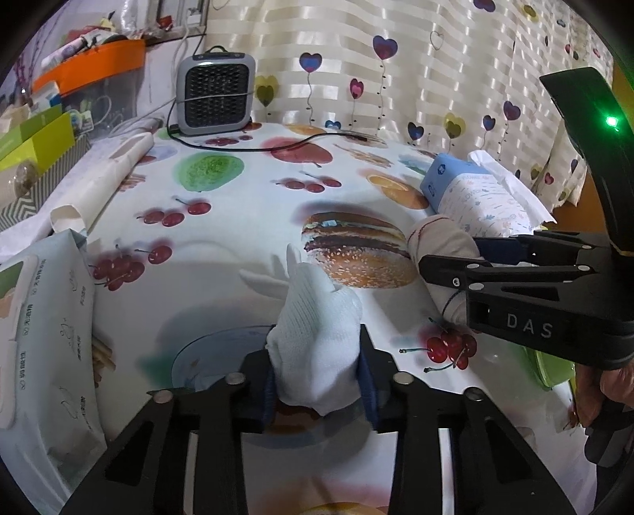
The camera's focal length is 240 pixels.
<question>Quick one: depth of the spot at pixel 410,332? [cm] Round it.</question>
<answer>roughly 15 centimeters</answer>
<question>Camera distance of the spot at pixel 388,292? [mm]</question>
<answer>roughly 163 millimeters</answer>
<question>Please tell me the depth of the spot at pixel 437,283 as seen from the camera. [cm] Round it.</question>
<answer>roughly 14 centimeters</answer>
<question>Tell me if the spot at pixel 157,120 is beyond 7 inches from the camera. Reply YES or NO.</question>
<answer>YES</answer>
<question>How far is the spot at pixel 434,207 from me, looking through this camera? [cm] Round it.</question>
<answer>roughly 25 centimeters</answer>
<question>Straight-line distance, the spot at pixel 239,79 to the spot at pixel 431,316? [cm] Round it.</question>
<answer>roughly 37 centimeters</answer>
